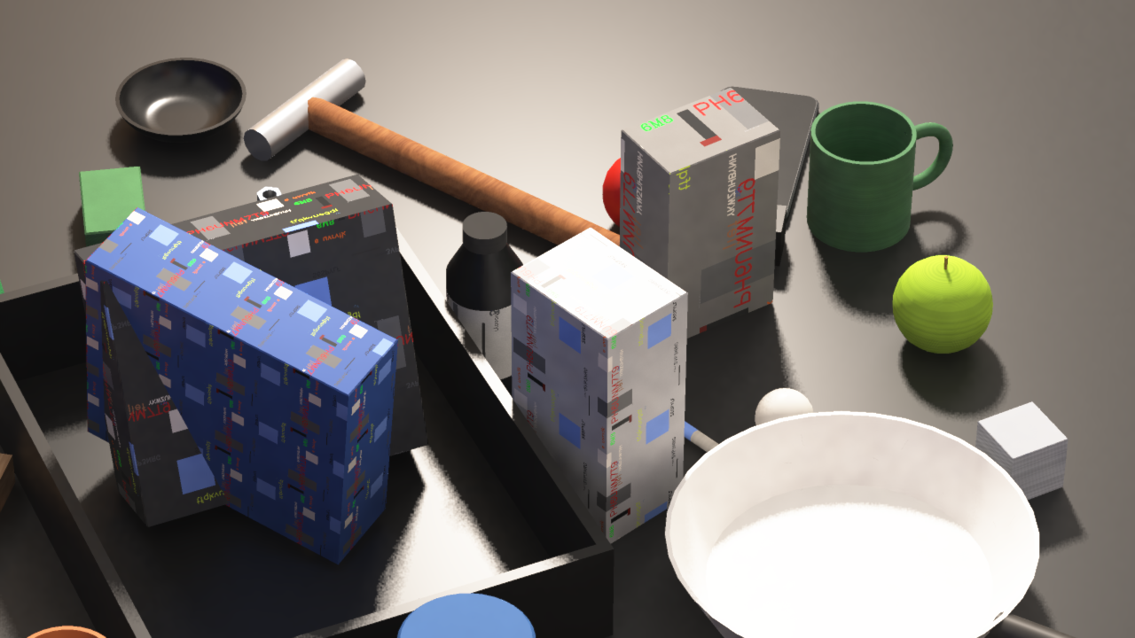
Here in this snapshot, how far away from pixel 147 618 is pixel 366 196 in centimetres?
30.9

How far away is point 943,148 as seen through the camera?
2866mm

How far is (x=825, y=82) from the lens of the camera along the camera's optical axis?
118.32 inches

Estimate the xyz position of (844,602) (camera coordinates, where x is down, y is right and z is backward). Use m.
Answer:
(0.182, 0.178, -2.562)

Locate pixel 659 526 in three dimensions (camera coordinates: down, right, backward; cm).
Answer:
(13.7, 6.1, -262.3)

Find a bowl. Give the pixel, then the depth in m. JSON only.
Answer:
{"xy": [181, 99], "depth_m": 2.981}

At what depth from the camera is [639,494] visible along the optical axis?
8.545 ft

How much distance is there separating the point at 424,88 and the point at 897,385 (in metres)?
0.480

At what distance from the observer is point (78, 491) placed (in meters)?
2.644

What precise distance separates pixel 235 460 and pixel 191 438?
0.111ft

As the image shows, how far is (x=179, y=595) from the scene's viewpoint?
2.568 meters

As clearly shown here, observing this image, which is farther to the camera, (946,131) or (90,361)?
(946,131)

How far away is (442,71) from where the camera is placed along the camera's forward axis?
118.75 inches

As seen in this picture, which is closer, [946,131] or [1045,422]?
[1045,422]

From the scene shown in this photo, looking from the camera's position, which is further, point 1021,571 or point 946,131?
point 946,131

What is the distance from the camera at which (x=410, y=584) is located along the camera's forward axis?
2576 mm

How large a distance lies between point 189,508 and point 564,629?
267mm

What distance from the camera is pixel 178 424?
2574mm
